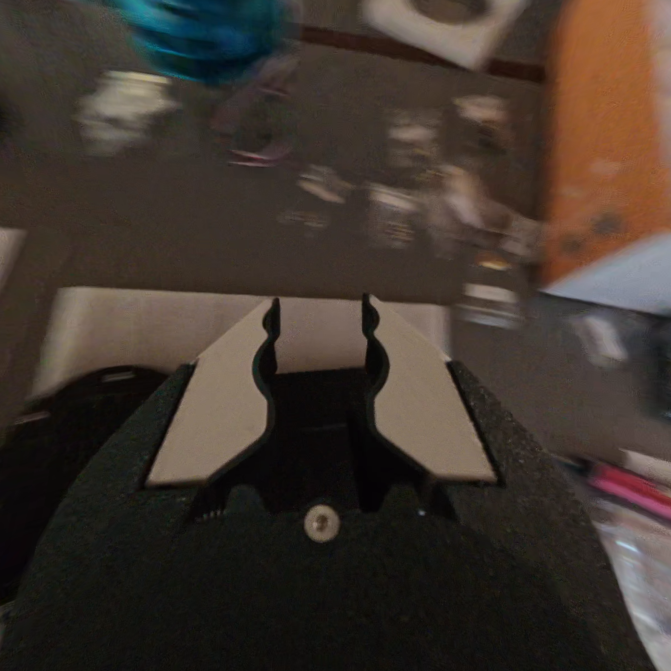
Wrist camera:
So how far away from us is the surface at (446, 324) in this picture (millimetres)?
234 millimetres

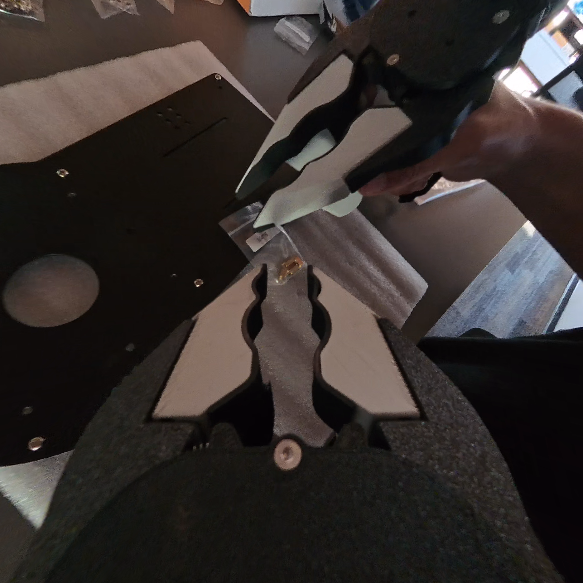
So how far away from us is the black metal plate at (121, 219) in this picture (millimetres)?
155 millimetres

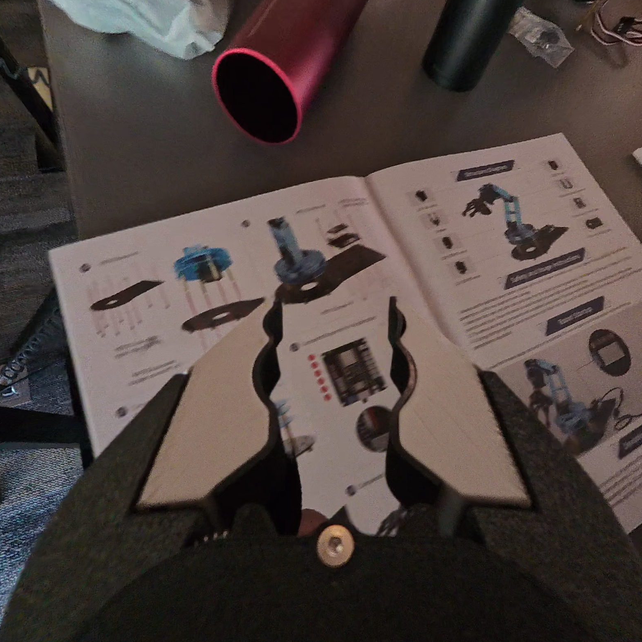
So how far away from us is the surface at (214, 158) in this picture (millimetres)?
243 millimetres

